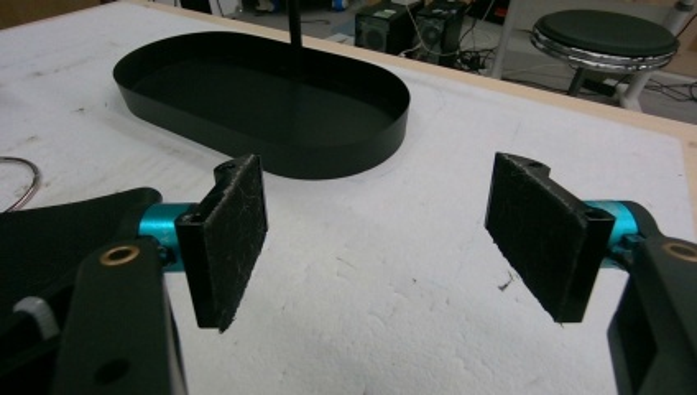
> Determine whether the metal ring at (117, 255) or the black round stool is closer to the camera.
the metal ring
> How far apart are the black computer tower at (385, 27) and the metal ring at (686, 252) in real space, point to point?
158.4 cm
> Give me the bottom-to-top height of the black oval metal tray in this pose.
2.9 cm
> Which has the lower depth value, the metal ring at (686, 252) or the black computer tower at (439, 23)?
the metal ring
